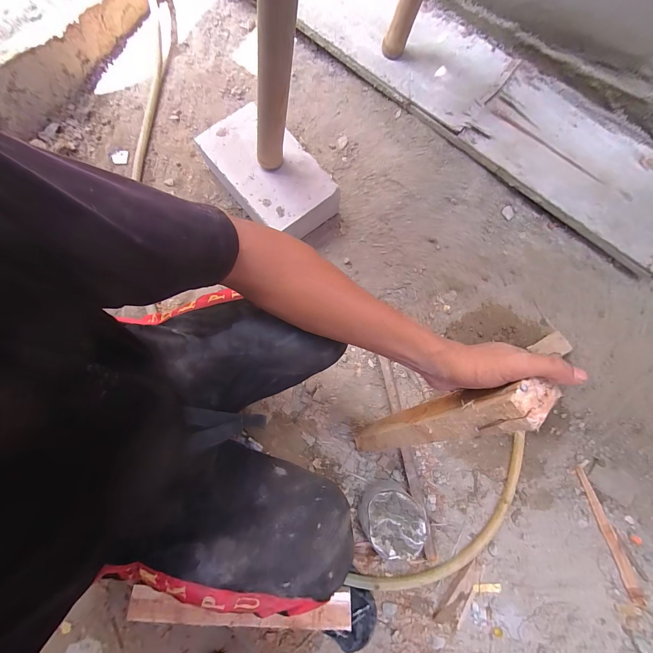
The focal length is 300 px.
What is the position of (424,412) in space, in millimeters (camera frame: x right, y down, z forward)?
(135, 119, 415)

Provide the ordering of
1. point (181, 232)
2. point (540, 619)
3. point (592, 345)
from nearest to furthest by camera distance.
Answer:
point (181, 232) → point (540, 619) → point (592, 345)

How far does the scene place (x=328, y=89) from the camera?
871mm

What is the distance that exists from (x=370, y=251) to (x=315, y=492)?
616 mm

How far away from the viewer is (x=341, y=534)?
0.328 m

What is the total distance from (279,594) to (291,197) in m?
0.708

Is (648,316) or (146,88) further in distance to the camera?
(146,88)

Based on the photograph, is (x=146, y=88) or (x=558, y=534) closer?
(x=558, y=534)

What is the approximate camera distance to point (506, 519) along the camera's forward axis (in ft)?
2.133

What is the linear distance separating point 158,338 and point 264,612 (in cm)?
34.3

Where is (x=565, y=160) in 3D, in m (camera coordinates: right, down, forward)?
(0.623, -0.432, 0.783)

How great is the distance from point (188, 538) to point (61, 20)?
1249mm

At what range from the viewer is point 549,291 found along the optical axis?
2.590 ft

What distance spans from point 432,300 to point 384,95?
593 millimetres

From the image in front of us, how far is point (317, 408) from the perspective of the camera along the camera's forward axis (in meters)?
0.689

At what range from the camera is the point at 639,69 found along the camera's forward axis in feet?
2.453

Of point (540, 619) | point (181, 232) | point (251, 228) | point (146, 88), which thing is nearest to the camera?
point (181, 232)

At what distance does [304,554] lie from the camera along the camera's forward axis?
0.298 m

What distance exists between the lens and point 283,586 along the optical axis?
294 mm

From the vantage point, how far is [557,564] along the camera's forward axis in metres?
0.633

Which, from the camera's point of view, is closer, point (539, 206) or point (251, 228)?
point (251, 228)

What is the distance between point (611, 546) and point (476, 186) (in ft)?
2.940

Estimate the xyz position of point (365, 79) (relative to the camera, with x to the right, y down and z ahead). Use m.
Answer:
(0.108, -0.689, 0.839)
